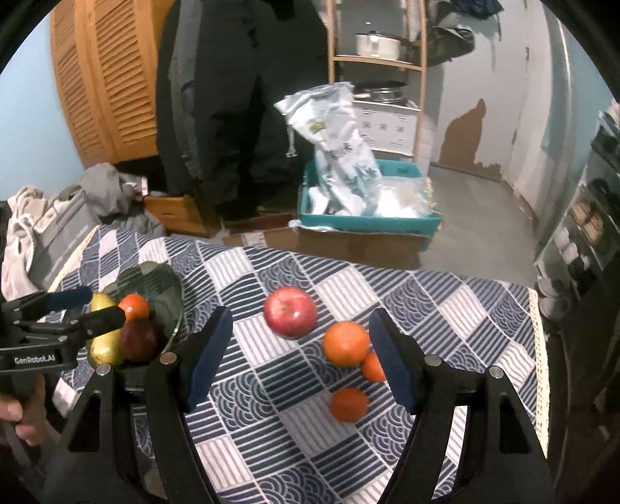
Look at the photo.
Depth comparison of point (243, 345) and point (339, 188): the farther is point (339, 188).
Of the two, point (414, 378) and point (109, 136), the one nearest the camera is point (414, 378).
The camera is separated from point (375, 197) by 56.4 cm.
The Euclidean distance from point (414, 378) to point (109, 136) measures 116.6 cm.
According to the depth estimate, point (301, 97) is 46.7 cm from the camera.
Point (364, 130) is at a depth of 66.2 cm.
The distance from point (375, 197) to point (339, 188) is 9.3 cm.
